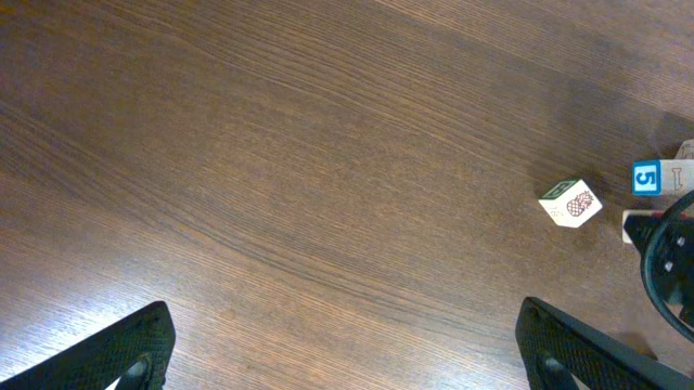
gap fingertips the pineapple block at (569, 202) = 0.279 meters
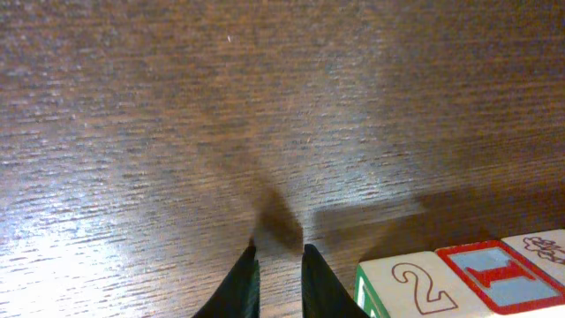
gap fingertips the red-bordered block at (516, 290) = 0.077 meters
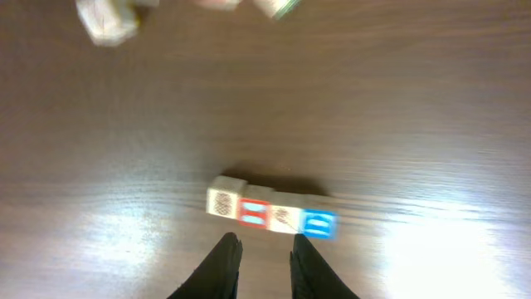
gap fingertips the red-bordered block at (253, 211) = 0.155 meters
